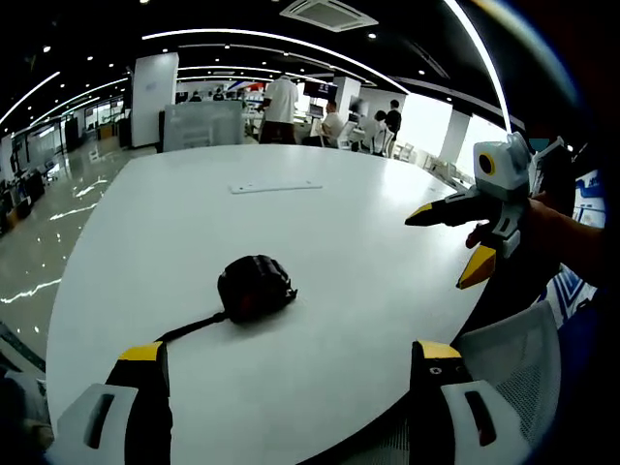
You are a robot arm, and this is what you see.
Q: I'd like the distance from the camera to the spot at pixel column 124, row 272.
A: approx. 25.5 cm
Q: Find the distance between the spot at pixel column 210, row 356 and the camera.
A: approx. 20.3 cm
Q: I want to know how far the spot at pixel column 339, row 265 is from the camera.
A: approx. 36.4 cm
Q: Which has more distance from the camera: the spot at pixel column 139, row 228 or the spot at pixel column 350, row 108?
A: the spot at pixel column 350, row 108
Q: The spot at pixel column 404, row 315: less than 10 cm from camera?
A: no
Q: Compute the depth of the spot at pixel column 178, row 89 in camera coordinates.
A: approx. 386.6 cm
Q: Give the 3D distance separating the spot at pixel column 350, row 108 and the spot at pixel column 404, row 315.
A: approx. 464.2 cm
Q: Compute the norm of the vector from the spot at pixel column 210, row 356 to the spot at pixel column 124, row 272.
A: approx. 21.6 cm
